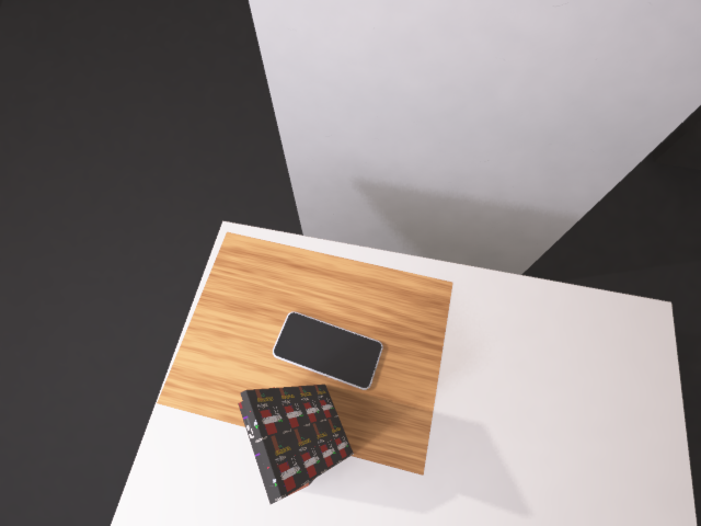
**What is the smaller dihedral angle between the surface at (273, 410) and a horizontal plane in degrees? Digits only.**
71

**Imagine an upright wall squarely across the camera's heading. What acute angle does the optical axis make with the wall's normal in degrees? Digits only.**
67

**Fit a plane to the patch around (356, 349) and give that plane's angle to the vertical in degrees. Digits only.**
90

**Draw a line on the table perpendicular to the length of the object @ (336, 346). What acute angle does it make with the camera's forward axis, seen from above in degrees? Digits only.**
20

